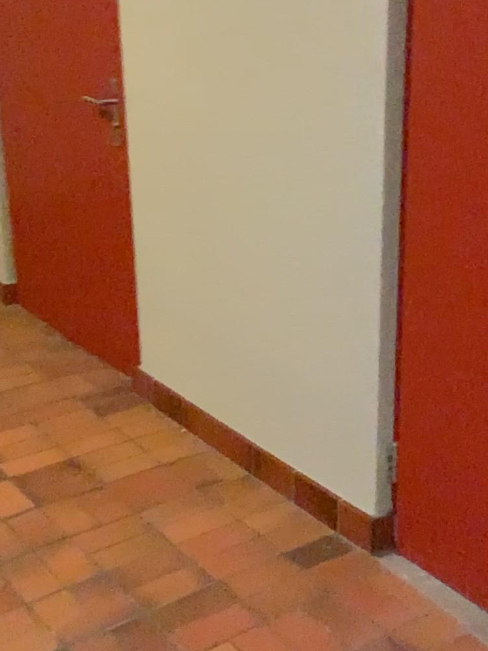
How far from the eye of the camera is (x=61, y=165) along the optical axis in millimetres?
3965

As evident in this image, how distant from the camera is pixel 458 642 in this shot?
7.71ft

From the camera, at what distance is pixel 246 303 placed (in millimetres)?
3018

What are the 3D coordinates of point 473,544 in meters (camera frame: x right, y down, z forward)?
(0.54, 0.51, 2.45)

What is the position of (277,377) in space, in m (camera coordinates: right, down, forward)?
(0.09, 0.15, 2.97)

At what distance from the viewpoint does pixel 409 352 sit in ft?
8.15

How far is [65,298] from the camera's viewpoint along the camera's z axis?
4.14 meters

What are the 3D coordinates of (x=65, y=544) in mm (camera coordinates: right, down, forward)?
(-466, 572, 2773)

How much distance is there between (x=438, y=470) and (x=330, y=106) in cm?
92

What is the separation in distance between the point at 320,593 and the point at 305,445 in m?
0.48

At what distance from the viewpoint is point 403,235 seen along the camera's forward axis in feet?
7.92

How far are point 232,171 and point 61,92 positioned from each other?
1.19m

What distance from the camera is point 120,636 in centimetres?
240

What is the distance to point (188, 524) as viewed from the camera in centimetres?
286

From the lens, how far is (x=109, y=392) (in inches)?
146
